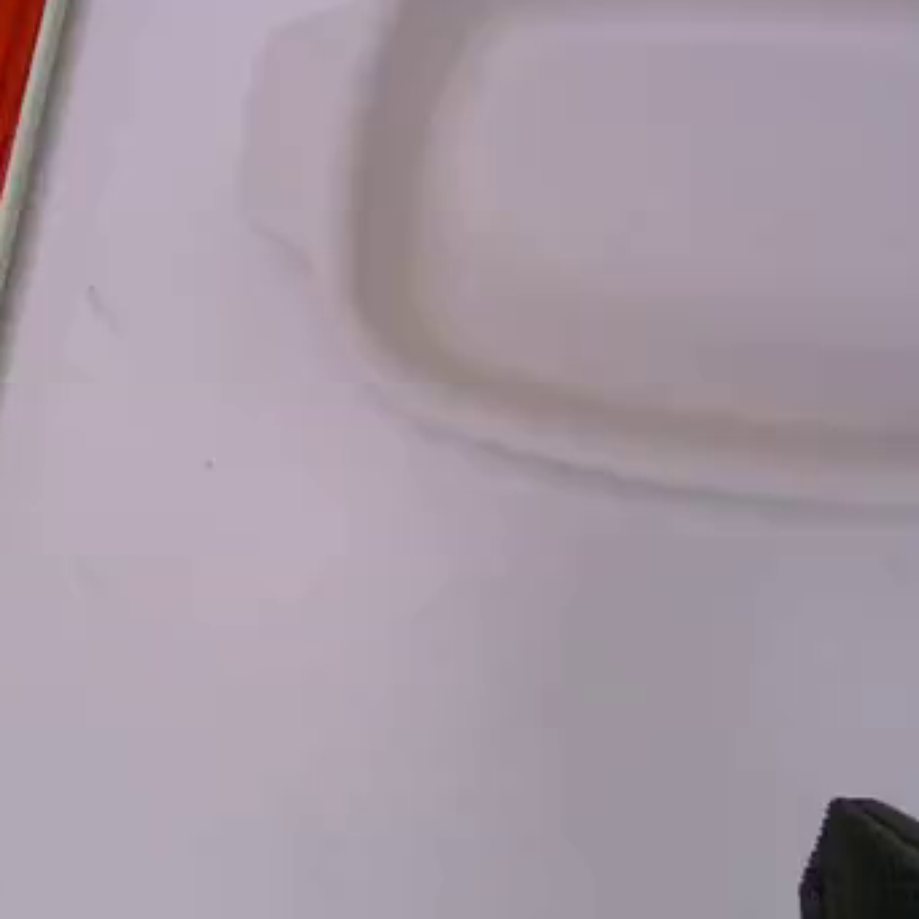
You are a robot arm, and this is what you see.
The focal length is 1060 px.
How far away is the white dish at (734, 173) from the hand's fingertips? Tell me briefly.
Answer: Around 24.5 cm, I'd say.
